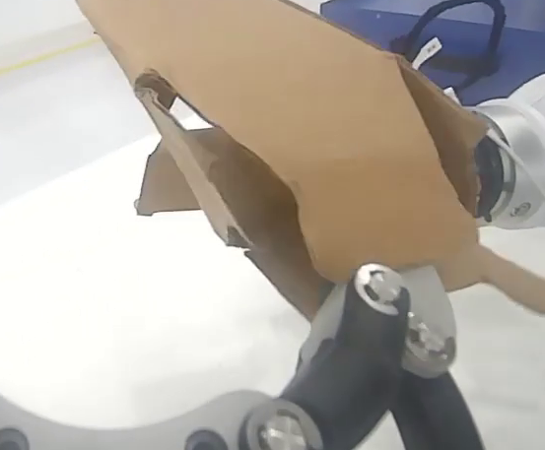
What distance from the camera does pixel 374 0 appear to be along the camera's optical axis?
2.709ft

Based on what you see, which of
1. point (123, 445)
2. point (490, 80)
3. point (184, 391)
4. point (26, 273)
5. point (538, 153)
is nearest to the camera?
point (123, 445)

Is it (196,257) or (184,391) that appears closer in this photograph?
(184,391)

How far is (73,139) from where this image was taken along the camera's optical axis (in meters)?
2.065

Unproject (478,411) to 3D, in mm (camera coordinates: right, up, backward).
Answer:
(146, -135, -437)

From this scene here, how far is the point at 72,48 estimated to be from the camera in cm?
303.6

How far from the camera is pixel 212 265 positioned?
1.752 feet

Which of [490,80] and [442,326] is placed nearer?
[442,326]

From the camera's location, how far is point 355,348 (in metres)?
0.086

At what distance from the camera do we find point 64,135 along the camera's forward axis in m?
2.092

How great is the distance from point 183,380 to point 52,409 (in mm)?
112

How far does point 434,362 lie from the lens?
0.313 ft

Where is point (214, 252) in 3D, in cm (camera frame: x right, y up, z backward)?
(-6.3, -3.2, -54.8)

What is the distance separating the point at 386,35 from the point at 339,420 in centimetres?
77.5

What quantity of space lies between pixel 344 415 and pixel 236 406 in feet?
0.055

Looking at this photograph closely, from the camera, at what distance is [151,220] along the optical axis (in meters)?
0.585

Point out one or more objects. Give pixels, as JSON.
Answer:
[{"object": "carton", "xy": [287, 100]}]

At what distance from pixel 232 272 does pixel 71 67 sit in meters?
2.721
